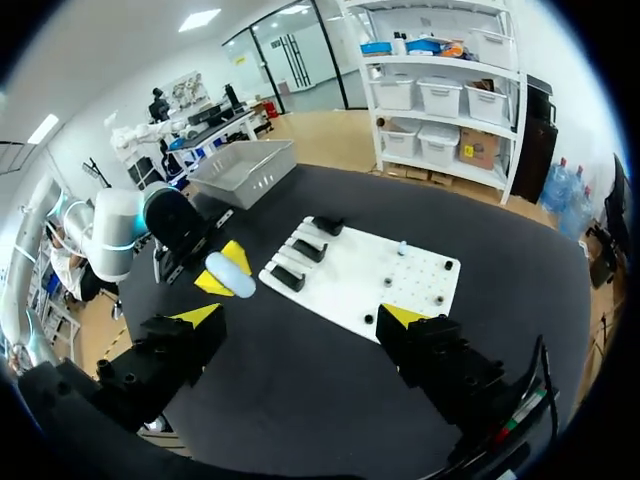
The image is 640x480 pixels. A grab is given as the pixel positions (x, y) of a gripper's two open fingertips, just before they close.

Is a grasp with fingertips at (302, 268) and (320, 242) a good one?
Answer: Yes

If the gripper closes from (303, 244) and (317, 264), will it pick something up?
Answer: No

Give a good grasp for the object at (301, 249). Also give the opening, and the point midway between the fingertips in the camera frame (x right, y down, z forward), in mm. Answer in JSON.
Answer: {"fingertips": [[305, 264], [318, 245]], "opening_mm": 40, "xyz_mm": [7, 35, 347]}

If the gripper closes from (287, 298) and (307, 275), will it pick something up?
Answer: Yes

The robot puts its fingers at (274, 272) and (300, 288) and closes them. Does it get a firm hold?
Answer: No

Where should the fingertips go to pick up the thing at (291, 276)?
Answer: [[284, 294], [299, 272]]

